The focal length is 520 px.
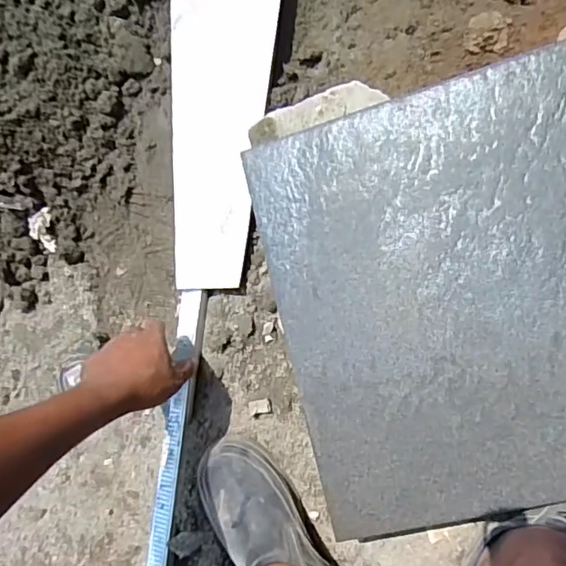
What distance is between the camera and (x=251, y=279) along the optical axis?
0.627 m

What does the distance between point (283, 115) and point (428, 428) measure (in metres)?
0.345

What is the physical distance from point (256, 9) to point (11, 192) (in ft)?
1.201

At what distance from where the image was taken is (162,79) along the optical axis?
0.699m

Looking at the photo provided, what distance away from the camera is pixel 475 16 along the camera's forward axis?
56.8cm

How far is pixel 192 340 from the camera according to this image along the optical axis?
0.638 m

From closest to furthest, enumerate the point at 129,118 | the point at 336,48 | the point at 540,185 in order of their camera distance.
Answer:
the point at 540,185
the point at 336,48
the point at 129,118

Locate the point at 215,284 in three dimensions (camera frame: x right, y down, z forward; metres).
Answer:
(-0.076, 0.003, 0.625)

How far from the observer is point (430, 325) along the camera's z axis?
18.74 inches

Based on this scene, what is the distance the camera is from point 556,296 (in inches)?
17.39

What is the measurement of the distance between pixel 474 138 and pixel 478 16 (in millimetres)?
188

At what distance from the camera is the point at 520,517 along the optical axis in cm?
47.0

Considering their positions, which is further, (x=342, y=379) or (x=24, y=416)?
(x=342, y=379)

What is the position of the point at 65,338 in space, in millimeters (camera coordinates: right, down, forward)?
(-283, 75, 730)

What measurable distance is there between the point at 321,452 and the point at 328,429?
2.4 cm

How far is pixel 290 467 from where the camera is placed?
60.5cm

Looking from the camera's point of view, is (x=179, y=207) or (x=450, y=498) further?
(x=179, y=207)

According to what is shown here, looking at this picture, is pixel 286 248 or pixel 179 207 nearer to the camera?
pixel 286 248

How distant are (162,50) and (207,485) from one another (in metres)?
0.537

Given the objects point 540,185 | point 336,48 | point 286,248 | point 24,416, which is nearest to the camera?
point 24,416

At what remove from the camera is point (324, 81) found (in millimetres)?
626

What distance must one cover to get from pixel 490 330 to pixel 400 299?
0.088 m

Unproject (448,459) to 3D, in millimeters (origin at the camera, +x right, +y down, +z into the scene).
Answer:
(153, 163, 462)
